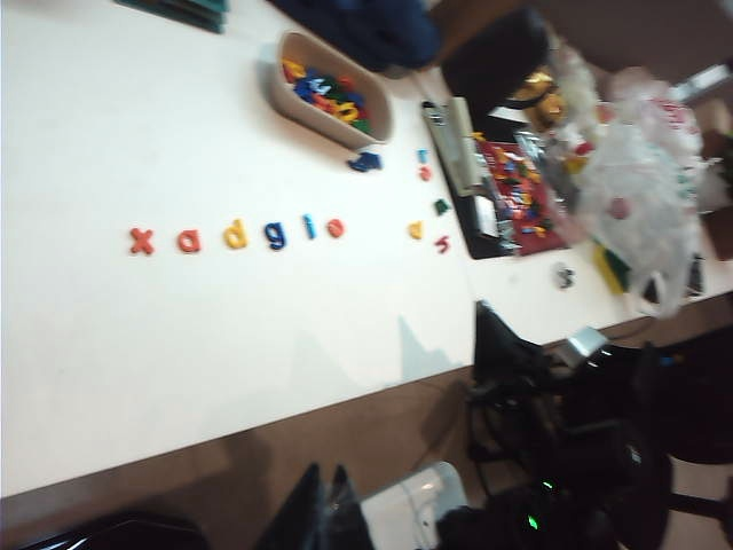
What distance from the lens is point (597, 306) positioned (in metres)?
1.095

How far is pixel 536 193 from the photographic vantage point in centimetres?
104.6

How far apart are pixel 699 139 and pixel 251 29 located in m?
1.507

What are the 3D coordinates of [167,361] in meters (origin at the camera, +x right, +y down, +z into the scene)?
(-0.192, 0.078, 0.481)

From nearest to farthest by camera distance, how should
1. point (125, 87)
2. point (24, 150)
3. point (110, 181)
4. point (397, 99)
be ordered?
point (24, 150), point (110, 181), point (125, 87), point (397, 99)

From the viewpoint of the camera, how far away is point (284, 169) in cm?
64.6

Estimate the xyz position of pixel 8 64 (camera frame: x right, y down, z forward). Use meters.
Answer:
(-0.332, -0.191, 0.468)

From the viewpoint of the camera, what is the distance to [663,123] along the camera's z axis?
4.754 feet

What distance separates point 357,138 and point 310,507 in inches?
25.75

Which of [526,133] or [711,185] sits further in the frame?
[711,185]

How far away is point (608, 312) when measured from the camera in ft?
3.678

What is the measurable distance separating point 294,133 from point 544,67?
0.696 meters

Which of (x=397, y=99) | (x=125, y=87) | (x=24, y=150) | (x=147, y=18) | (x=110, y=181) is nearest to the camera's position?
(x=24, y=150)

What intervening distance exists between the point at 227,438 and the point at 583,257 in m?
0.916

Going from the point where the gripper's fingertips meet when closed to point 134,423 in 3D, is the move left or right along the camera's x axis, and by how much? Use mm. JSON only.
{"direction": "left", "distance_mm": 198}

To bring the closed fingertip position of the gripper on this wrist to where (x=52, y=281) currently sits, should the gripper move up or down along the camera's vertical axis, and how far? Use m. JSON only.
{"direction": "up", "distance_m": 0.034}

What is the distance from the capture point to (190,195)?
549 mm

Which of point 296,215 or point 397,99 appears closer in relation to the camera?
point 296,215

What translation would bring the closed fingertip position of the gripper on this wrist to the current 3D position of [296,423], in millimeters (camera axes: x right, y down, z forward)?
(-202, 349, 1277)

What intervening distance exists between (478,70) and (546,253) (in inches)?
14.55

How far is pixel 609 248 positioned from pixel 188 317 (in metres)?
0.936

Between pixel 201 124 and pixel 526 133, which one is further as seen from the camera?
pixel 526 133

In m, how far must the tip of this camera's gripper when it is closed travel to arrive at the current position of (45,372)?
0.411

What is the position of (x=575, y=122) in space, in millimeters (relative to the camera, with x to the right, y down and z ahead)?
(459, -356, 1204)

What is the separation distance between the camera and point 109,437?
1.418ft

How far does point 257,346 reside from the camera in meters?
0.545

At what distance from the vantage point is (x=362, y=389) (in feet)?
2.033
